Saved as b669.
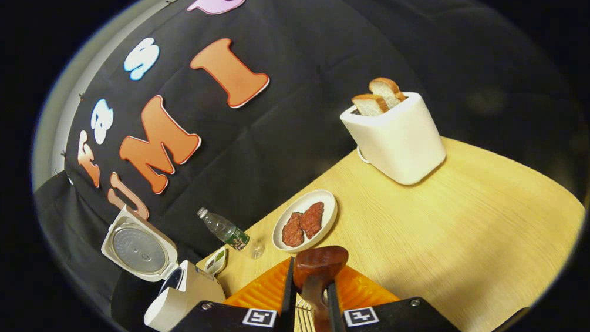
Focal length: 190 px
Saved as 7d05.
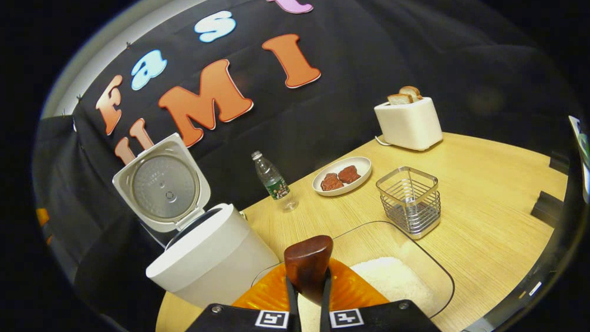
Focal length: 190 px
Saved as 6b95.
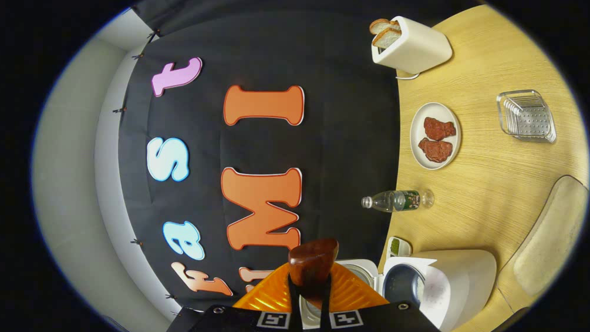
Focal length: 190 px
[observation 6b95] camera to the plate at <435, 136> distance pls I'd say 42.0 centimeters.
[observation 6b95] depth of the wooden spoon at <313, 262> I'd say 8.5 centimeters.
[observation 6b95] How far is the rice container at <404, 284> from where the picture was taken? Somewhere near 34.3 centimeters.
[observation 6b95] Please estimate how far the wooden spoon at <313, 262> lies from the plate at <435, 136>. My estimate is 53.7 centimeters.
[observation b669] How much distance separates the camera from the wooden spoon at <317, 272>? That's 9.1 centimeters.
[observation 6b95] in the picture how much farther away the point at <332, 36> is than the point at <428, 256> Around 32.0 centimeters deeper.
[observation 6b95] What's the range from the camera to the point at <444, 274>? About 17.7 centimeters.
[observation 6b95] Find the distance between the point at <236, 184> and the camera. The point at <236, 184> sits about 66.0 centimeters away.
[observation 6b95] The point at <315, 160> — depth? It's 66.9 centimeters away.
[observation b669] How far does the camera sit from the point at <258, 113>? Approximately 58.6 centimeters.
